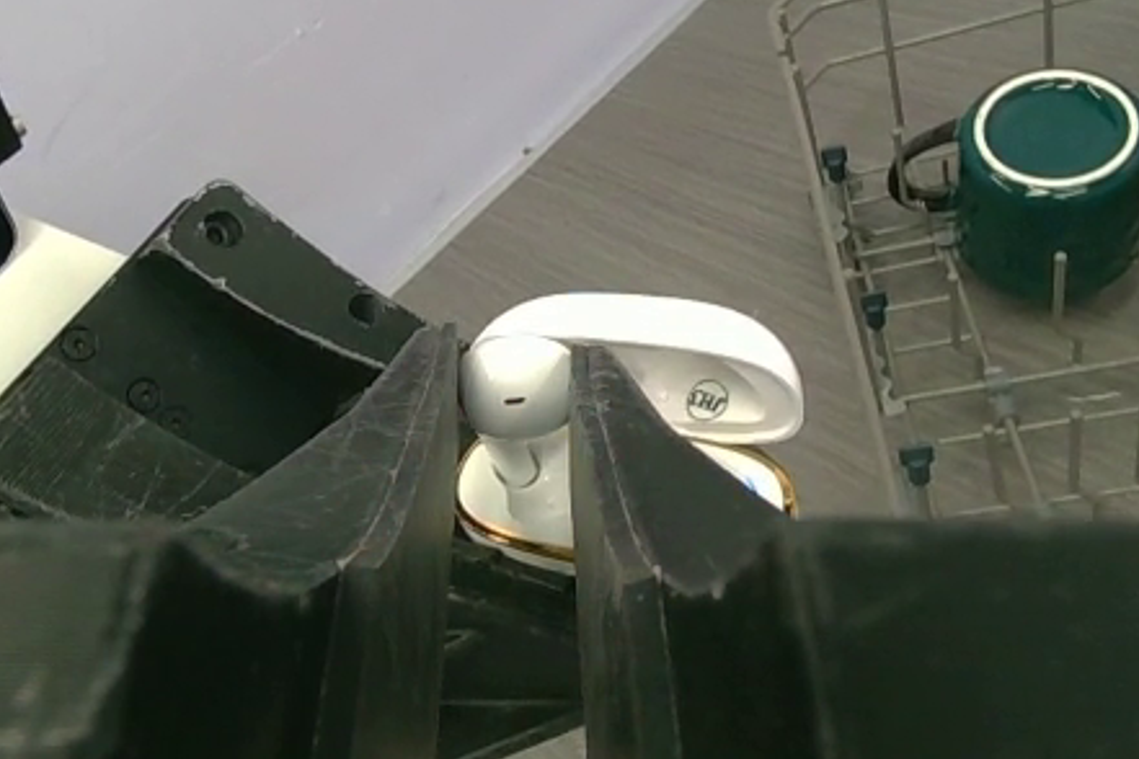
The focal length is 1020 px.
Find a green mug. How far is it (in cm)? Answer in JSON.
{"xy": [1057, 143], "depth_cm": 45.7}
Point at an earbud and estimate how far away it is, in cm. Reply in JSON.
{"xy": [517, 375], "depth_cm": 14.8}
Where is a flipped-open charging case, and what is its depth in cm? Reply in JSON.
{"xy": [719, 375], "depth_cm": 15.2}
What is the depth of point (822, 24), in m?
0.778
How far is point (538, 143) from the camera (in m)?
0.875
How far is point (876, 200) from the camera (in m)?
0.586
